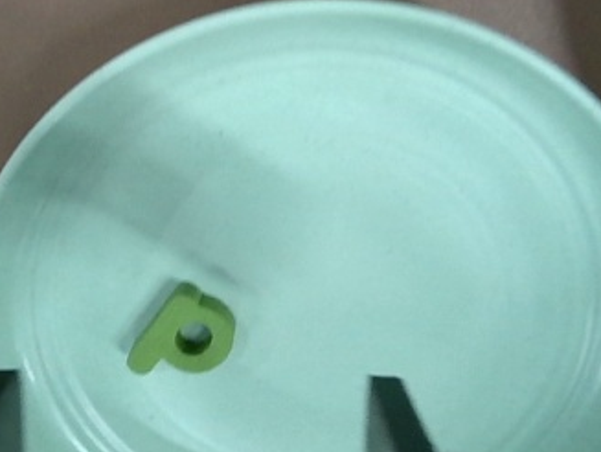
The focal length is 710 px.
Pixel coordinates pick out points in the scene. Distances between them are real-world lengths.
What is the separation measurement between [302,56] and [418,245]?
0.07m

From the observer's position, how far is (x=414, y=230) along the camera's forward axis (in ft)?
0.69

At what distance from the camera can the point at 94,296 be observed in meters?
0.21

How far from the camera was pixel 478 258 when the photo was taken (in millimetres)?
214

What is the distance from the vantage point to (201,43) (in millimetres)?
171

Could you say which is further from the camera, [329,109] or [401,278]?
[401,278]

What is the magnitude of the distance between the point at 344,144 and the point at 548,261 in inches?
2.72

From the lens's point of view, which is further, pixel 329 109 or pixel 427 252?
pixel 427 252

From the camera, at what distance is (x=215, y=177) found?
7.84 inches

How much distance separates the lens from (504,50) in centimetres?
17.0

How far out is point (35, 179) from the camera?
0.596 ft

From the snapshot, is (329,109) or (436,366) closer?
(329,109)

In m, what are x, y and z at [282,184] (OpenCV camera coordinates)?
(-0.005, -0.012, 0.201)

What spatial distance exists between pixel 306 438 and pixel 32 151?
12.7 centimetres

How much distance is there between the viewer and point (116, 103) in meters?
0.18

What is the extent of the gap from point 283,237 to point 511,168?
0.07 metres

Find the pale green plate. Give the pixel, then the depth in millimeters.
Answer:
(526, 180), 202 millimeters

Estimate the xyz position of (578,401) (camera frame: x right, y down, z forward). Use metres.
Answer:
(0.082, 0.052, 0.226)
